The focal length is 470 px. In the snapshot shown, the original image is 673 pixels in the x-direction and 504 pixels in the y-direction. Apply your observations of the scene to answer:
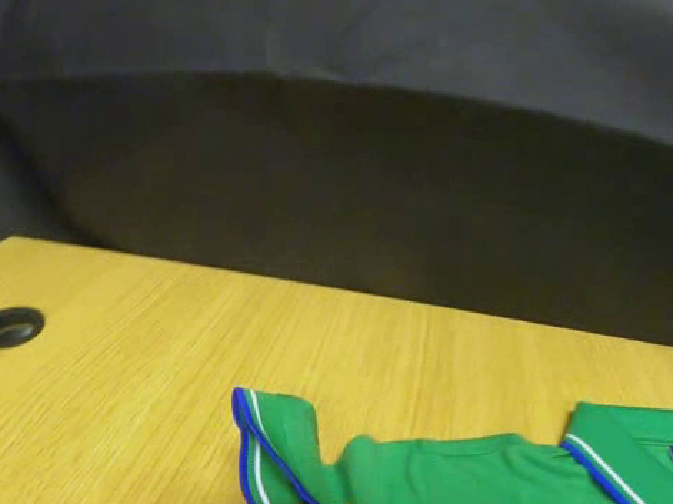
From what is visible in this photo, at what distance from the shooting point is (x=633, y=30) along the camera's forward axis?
211 millimetres

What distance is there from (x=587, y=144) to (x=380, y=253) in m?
0.158

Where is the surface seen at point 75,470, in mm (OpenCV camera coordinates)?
(-127, 113, 170)

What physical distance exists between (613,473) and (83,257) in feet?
1.435

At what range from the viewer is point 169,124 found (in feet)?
0.950

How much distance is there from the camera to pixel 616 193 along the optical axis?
252 millimetres

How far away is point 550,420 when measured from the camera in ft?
0.741

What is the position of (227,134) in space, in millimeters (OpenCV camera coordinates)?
(-70, -89, 286)

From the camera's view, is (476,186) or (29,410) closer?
(29,410)

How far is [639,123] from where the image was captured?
0.757ft

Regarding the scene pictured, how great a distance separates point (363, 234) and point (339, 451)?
157 mm

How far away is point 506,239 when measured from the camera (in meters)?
0.279

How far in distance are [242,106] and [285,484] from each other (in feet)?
0.807

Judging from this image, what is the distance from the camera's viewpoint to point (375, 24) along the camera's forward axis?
24.4cm

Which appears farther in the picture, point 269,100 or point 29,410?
point 269,100

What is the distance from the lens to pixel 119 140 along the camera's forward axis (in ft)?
0.985

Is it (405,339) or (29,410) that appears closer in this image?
(29,410)

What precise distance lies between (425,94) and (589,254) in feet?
0.510

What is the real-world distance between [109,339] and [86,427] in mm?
85

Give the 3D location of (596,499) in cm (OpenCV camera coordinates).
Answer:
(12.4, 12.4, 15.9)

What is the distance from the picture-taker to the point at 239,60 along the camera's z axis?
0.263 m
